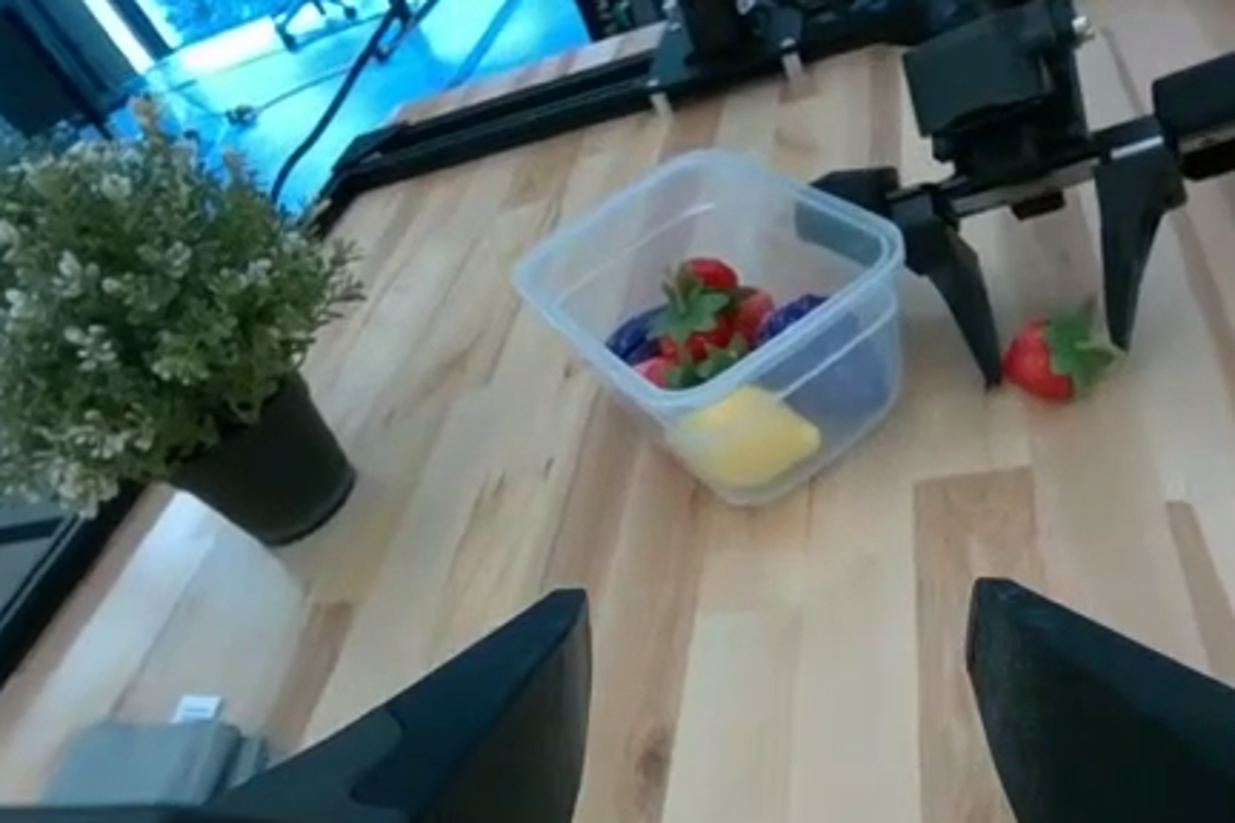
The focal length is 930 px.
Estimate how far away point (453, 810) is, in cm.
6.3
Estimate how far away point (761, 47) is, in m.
0.697
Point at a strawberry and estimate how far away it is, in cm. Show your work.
Pixel: (1059, 358)
Opposite edges: (1012, 381), (1090, 340)
Size in pixels = √((1090 − 1012)² + (381 − 340)²) = 88 px
Real size ≈ 3.4 cm
Distance from the camera = focal length × real size ÷ size in pixels = 930 × 3.4 ÷ 88 = 35.9 cm
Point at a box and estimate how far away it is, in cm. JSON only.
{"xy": [759, 427], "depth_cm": 35.9}
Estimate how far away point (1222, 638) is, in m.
0.292
